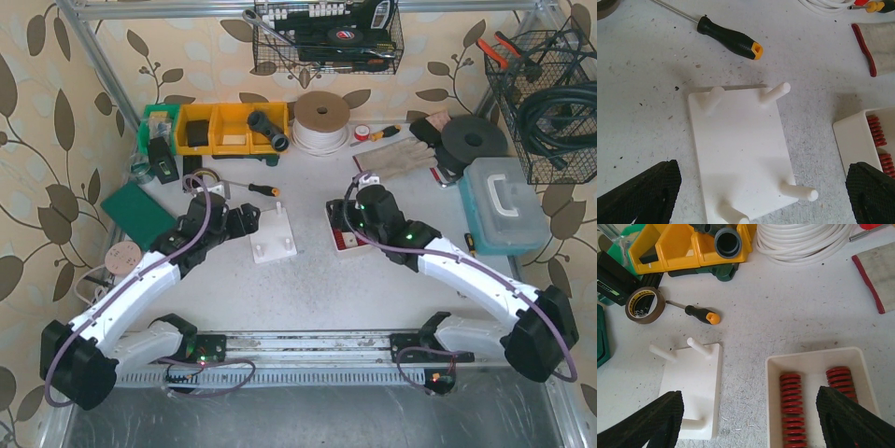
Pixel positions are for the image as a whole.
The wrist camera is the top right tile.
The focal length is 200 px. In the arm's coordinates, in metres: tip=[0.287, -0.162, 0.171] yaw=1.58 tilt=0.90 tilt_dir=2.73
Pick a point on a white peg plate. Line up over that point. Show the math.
White peg plate: pixel (741, 147)
Spot straight below the gripper: (705, 175)
Offset right in the image ≈ 0.040 m
Offset up in the image ≈ 0.034 m
Image right, in the arm's axes = (cos(yaw), sin(yaw)) = (cos(1.58), sin(1.58)) = (-0.009, 1.000)
Image up, in the arm's axes = (-sin(yaw), cos(yaw)) = (-1.000, -0.009)
Move = offset right × image right + offset up × image up = 0.040 × (-0.009, 1.000) + 0.034 × (-1.000, -0.009) = (-0.034, 0.040) m
New position = tip + move = (0.287, -0.162) + (-0.034, 0.040) = (0.253, -0.122) m
Distance to move = √((-0.034)² + 0.040²) = 0.052 m
Already lined up (within 0.02 m)? 0.052 ≥ 0.02, so no
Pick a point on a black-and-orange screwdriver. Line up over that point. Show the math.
Black-and-orange screwdriver: pixel (731, 38)
Spot straight below the gripper: (705, 175)
Offset right in the image ≈ 0.016 m
Offset up in the image ≈ 0.179 m
Image right, in the arm's axes = (cos(yaw), sin(yaw)) = (cos(1.58), sin(1.58)) = (-0.009, 1.000)
Image up, in the arm's axes = (-sin(yaw), cos(yaw)) = (-1.000, -0.009)
Move = offset right × image right + offset up × image up = 0.016 × (-0.009, 1.000) + 0.179 × (-1.000, -0.009) = (-0.179, 0.014) m
New position = tip + move = (0.287, -0.162) + (-0.179, 0.014) = (0.108, -0.148) m
Distance to move = √((-0.179)² + 0.014²) = 0.180 m
Already lined up (within 0.02 m)? 0.180 ≥ 0.02, so no
